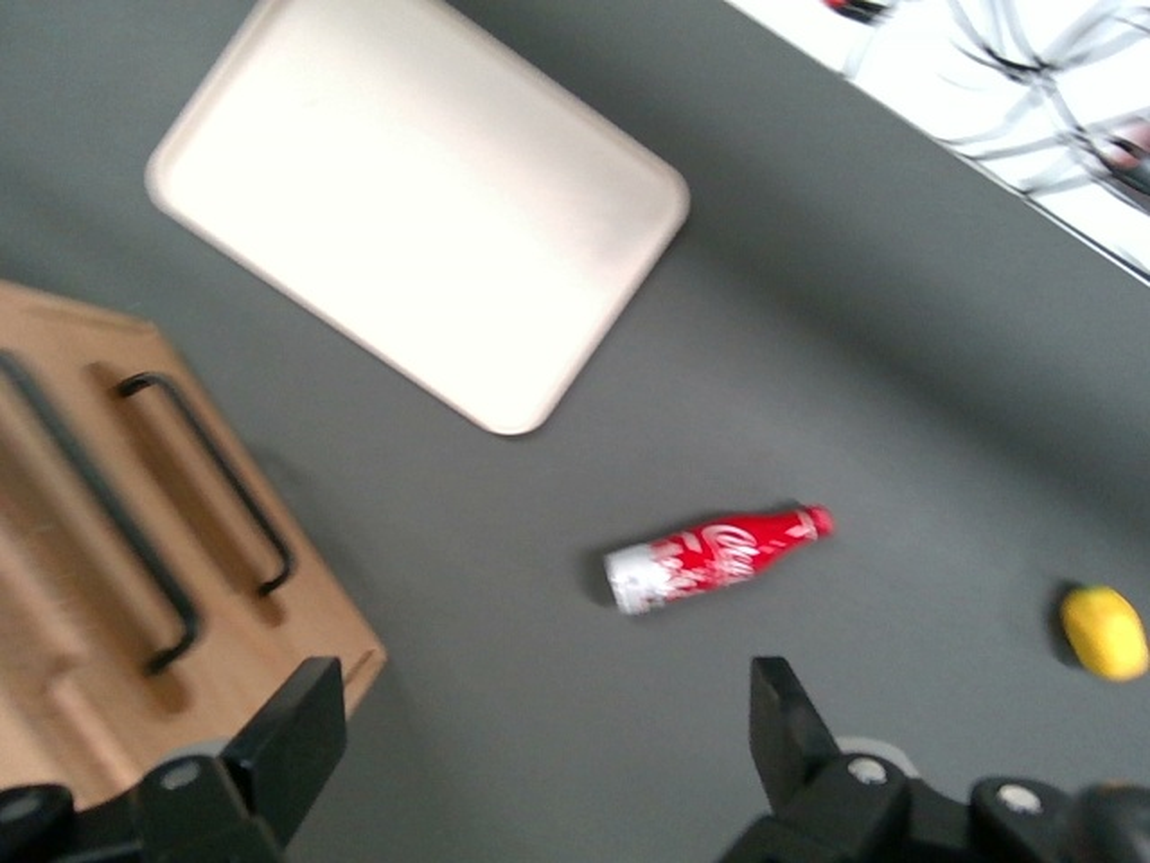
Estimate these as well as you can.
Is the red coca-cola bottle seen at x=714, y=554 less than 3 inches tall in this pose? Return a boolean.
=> True
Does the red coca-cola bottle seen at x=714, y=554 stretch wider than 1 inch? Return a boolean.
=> True
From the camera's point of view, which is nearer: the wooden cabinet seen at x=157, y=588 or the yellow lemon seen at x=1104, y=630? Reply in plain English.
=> That's the wooden cabinet.
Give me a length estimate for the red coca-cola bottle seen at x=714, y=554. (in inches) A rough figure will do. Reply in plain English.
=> Maybe 8 inches.
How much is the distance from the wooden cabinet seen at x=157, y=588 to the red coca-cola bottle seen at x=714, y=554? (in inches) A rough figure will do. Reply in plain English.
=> Around 15 inches, point to point.
